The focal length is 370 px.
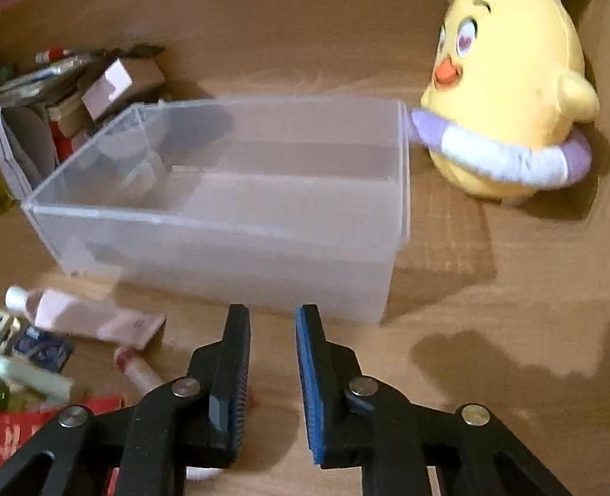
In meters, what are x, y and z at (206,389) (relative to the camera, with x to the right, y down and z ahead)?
(-0.022, 0.034, 0.080)

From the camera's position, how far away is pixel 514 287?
0.22 m

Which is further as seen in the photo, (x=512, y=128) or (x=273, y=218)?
(x=273, y=218)

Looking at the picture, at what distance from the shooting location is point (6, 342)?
0.21m

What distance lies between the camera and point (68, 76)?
302mm

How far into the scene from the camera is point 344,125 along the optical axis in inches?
11.33

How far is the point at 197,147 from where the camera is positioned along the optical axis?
1.099 feet

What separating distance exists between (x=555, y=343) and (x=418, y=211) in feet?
0.49

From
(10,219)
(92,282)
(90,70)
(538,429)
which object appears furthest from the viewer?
(10,219)

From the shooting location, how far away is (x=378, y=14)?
0.30 m

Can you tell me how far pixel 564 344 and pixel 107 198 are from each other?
1.228ft

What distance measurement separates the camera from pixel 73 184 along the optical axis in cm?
25.1

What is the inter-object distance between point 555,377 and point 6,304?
389 mm

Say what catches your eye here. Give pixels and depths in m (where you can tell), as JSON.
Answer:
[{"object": "yellow plush chick", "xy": [506, 112], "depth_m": 0.200}, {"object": "bin", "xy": [228, 213]}, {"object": "pale green stick", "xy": [23, 376], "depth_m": 0.178}, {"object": "red packet", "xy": [3, 438], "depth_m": 0.126}, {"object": "pink tube", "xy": [98, 314], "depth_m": 0.222}]

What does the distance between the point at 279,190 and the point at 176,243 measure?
140mm

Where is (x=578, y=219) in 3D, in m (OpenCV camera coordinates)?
(0.241, -0.020, 0.253)

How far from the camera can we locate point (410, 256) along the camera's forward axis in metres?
0.25

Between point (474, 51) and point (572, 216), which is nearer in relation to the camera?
point (474, 51)
